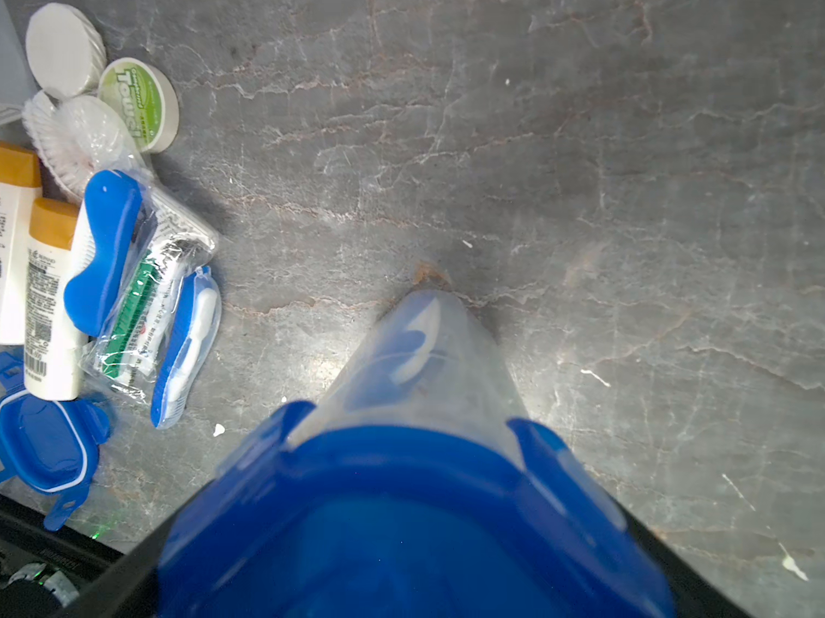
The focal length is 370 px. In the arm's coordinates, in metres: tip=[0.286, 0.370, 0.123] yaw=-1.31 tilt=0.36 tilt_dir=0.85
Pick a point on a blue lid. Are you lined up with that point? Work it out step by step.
Blue lid: pixel (42, 446)
Going straight down, the gripper lands at: (444, 353)
Offset right in the image ≈ -0.308 m
Offset up in the image ≈ -0.095 m
Image right, in the arm's axes = (cos(yaw), sin(yaw)) = (cos(-1.31), sin(-1.31)) = (0.258, -0.966)
Image up, in the arm's axes = (-sin(yaw), cos(yaw)) = (0.966, 0.258)
Move = offset right × image right + offset up × image up = -0.308 × (0.258, -0.966) + (-0.095) × (0.966, 0.258) = (-0.171, 0.273) m
New position = tip + move = (0.286, 0.370) + (-0.171, 0.273) = (0.115, 0.643) m
Distance to move = √((-0.171)² + 0.273²) = 0.322 m
Lined up (within 0.02 m)? 0.322 ≥ 0.02, so no
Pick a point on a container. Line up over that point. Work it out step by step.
Container: pixel (5, 167)
Going straight down, the gripper lands at: (444, 353)
Offset right in the image ≈ -0.257 m
Offset up in the image ≈ 0.096 m
Image right, in the arm's axes = (cos(yaw), sin(yaw)) = (cos(-1.31), sin(-1.31)) = (0.258, -0.966)
Image up, in the arm's axes = (-sin(yaw), cos(yaw)) = (0.966, 0.258)
Move = offset right × image right + offset up × image up = -0.257 × (0.258, -0.966) + 0.096 × (0.966, 0.258) = (0.026, 0.273) m
New position = tip + move = (0.286, 0.370) + (0.026, 0.273) = (0.312, 0.643) m
Distance to move = √(0.026² + 0.273²) = 0.274 m
Lined up already (within 0.02 m)? 0.274 ≥ 0.02, so no
